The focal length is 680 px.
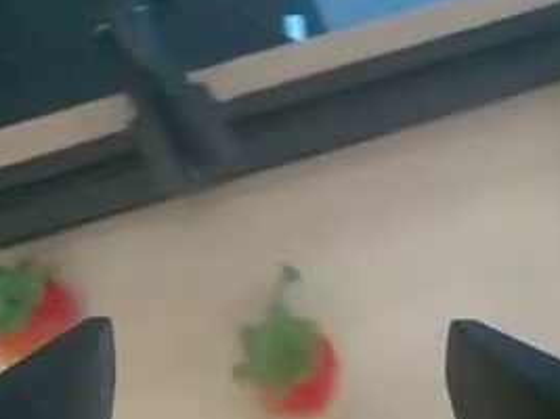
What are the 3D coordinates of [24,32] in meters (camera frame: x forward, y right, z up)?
(0.203, -0.078, 0.054)

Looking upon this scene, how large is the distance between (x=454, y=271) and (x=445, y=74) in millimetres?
60

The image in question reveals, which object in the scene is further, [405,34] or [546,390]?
[405,34]

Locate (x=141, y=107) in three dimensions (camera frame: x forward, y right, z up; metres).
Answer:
(0.195, -0.040, 0.029)

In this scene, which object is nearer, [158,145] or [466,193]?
[158,145]

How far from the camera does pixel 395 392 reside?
206 mm

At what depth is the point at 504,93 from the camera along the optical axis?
0.214m

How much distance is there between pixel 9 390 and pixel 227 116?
0.138 m

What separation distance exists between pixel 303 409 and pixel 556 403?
0.135 meters

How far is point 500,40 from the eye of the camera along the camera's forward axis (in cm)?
21.4

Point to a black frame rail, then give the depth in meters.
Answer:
(194, 139), 0.188 meters

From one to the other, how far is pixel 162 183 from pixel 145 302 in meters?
0.039

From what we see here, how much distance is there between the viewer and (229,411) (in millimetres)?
202

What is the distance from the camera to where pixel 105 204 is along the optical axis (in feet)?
0.642

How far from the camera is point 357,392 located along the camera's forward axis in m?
0.205

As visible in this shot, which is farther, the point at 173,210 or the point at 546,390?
the point at 173,210

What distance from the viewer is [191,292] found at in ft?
0.677

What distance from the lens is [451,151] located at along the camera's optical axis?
218 mm
